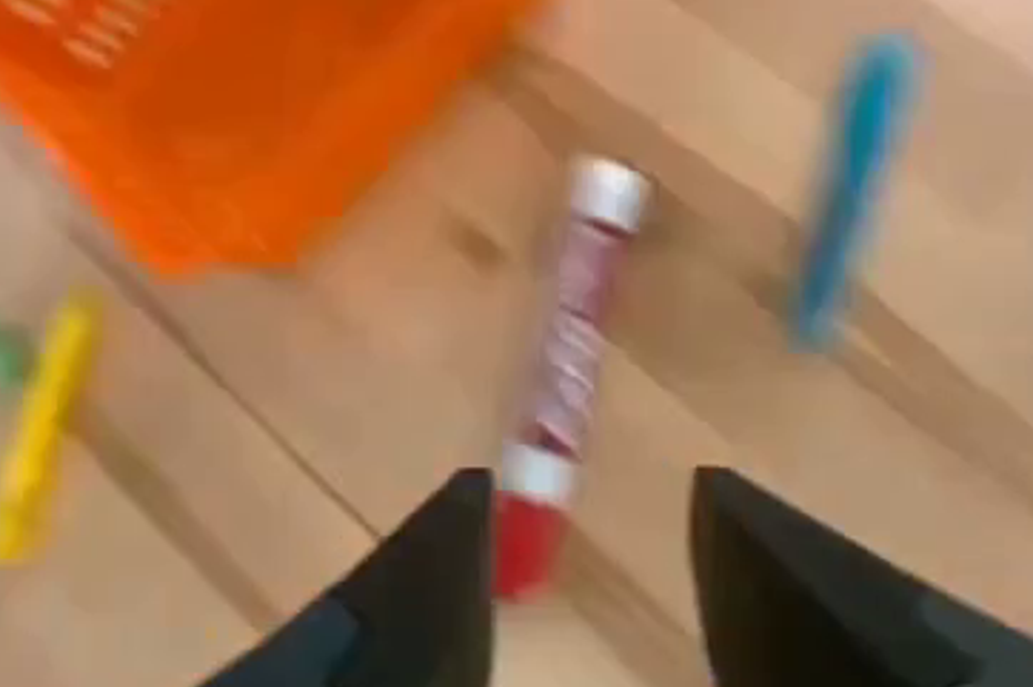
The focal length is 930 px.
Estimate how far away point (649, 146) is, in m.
0.27
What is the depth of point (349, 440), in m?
0.28
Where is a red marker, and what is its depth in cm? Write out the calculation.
Location: (540, 460)
Edges: (507, 597), (616, 163)
Size in the image = sqrt((616 - 507)^2 + (597 - 163)^2) = 447 px
True size: about 12.2 cm
Depth = focal length * true size / size in the image = 930 * 12.2 / 447 = 25.4 cm
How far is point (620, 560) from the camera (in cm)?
26.4
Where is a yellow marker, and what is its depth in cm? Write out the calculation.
Location: (15, 534)
Edges: (4, 563), (78, 299)
Size in the image = sqrt((78 - 4)^2 + (563 - 299)^2) = 274 px
True size: about 8.4 cm
Depth = focal length * true size / size in the image = 930 * 8.4 / 274 = 28.5 cm
